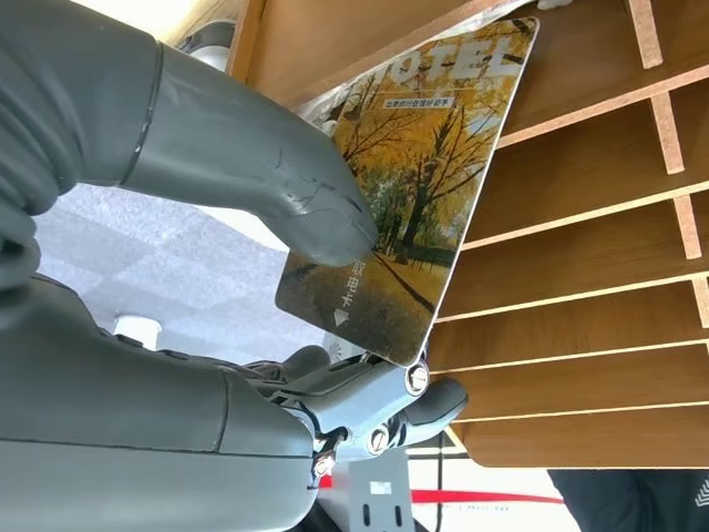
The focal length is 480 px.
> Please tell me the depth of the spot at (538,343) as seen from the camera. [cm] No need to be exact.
17
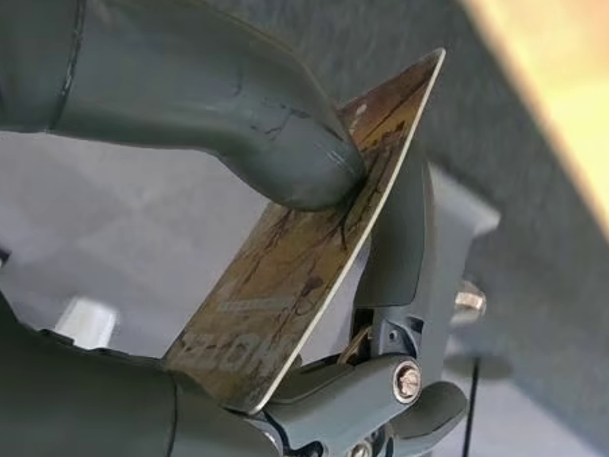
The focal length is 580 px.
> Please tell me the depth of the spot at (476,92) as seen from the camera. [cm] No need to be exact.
116
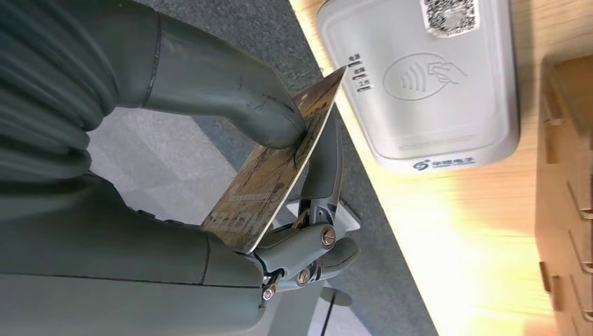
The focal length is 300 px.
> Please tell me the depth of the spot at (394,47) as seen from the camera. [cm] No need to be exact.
15
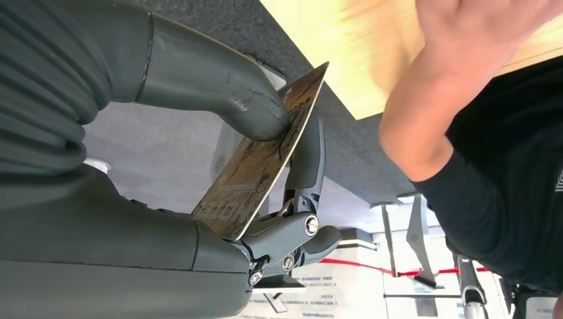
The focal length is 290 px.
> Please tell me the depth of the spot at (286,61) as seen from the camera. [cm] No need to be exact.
141
